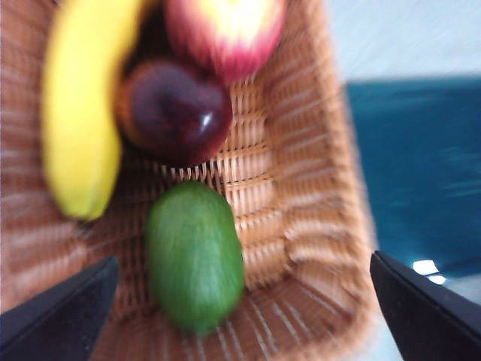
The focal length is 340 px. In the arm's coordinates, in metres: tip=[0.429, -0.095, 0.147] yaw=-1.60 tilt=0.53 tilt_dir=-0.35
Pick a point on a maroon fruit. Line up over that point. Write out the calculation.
Maroon fruit: at (176, 108)
Going straight down, the gripper lands at: (228, 253)
Offset right in the image ≈ -0.028 m
Offset up in the image ≈ 0.075 m
Image right, in the arm's axes = (cos(yaw), sin(yaw)) = (cos(-1.60), sin(-1.60)) = (-0.029, -1.000)
Image up, in the arm's axes = (-sin(yaw), cos(yaw)) = (1.000, -0.029)
Move = offset right × image right + offset up × image up = -0.028 × (-0.029, -1.000) + 0.075 × (1.000, -0.029) = (0.076, 0.026) m
Target = tip + move = (0.429, -0.095) + (0.076, 0.026) = (0.505, -0.069) m
Distance to move = √(0.076² + 0.026²) = 0.080 m
Already lined up (within 0.02 m)? 0.080 ≥ 0.02, so no
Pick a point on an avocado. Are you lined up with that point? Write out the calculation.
Avocado: at (194, 251)
Going straight down, the gripper lands at: (228, 253)
Offset right in the image ≈ -0.018 m
Offset up in the image ≈ 0.001 m
Image right, in the arm's axes = (cos(yaw), sin(yaw)) = (cos(-1.60), sin(-1.60)) = (-0.029, -1.000)
Image up, in the arm's axes = (-sin(yaw), cos(yaw)) = (1.000, -0.029)
Move = offset right × image right + offset up × image up = -0.018 × (-0.029, -1.000) + 0.001 × (1.000, -0.029) = (0.002, 0.018) m
Target = tip + move = (0.429, -0.095) + (0.002, 0.018) = (0.431, -0.077) m
Distance to move = √(0.002² + 0.018²) = 0.018 m
Lined up (within 0.02 m)? 0.018 < 0.02, so yes
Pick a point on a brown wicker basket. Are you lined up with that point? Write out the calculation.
Brown wicker basket: at (286, 173)
Going straight down, the gripper lands at: (228, 253)
Offset right in the image ≈ 0.048 m
Offset up in the image ≈ 0.052 m
Image right, in the arm's axes = (cos(yaw), sin(yaw)) = (cos(-1.60), sin(-1.60)) = (-0.029, -1.000)
Image up, in the arm's axes = (-sin(yaw), cos(yaw)) = (1.000, -0.029)
Move = offset right × image right + offset up × image up = 0.048 × (-0.029, -1.000) + 0.052 × (1.000, -0.029) = (0.051, -0.050) m
Target = tip + move = (0.429, -0.095) + (0.051, -0.050) = (0.480, -0.145) m
Distance to move = √(0.051² + (-0.050)²) = 0.071 m
Lined up (within 0.02 m)? 0.071 ≥ 0.02, so no
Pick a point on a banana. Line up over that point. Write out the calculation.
Banana: at (94, 34)
Going straight down, the gripper lands at: (228, 253)
Offset right in the image ≈ -0.075 m
Offset up in the image ≈ 0.122 m
Image right, in the arm's axes = (cos(yaw), sin(yaw)) = (cos(-1.60), sin(-1.60)) = (-0.029, -1.000)
Image up, in the arm's axes = (-sin(yaw), cos(yaw)) = (1.000, -0.029)
Move = offset right × image right + offset up × image up = -0.075 × (-0.029, -1.000) + 0.122 × (1.000, -0.029) = (0.124, 0.071) m
Target = tip + move = (0.429, -0.095) + (0.124, 0.071) = (0.553, -0.024) m
Distance to move = √(0.124² + 0.071²) = 0.143 m
Already lined up (within 0.02 m)? 0.143 ≥ 0.02, so no
